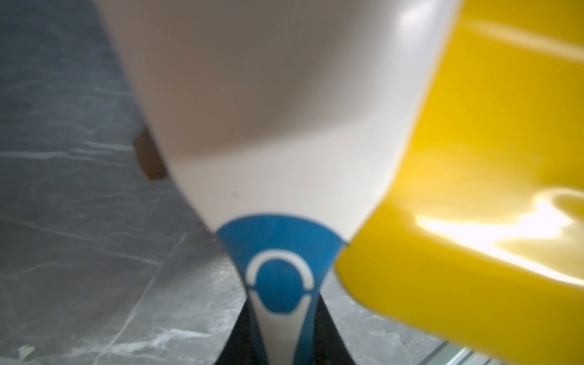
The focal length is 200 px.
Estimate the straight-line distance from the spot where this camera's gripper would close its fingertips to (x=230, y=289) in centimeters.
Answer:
4.5

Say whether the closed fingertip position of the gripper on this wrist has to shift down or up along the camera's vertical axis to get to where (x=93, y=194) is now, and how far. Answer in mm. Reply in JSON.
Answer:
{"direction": "up", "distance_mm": 44}

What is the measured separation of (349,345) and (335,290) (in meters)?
0.049

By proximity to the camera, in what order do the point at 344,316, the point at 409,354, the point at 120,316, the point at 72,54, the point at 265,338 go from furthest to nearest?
the point at 409,354, the point at 344,316, the point at 120,316, the point at 72,54, the point at 265,338

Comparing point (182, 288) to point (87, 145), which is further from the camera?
point (182, 288)

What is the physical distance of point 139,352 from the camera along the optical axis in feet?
0.374

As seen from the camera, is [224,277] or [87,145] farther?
[224,277]

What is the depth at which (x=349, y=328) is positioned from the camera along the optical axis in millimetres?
154

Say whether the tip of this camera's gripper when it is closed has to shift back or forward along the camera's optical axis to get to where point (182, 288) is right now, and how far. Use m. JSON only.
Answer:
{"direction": "forward", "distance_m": 0.020}

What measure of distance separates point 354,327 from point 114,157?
0.607 feet

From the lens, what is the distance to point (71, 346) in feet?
0.339

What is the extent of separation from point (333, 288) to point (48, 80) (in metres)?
0.183

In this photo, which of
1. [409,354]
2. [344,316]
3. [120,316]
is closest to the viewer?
[120,316]

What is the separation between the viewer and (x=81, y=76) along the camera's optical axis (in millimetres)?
88

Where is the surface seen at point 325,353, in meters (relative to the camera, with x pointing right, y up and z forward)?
(0.012, -0.049, 0.061)

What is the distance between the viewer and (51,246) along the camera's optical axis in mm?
94

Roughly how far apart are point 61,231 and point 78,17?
88 millimetres

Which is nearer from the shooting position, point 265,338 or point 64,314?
point 265,338

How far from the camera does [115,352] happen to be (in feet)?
0.361

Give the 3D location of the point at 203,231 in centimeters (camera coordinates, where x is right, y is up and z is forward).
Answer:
(-4.5, -2.7, 11.3)

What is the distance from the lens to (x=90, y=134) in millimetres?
92

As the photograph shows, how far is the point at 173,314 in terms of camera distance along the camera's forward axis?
11.6cm

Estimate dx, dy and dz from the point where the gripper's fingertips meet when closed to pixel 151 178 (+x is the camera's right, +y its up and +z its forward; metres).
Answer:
(-0.066, 0.051, 0.005)

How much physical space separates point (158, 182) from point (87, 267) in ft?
0.167

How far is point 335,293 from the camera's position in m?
0.145

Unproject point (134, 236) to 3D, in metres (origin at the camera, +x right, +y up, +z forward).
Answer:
(-0.077, -0.027, 0.104)

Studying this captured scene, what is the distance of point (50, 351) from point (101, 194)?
79 mm
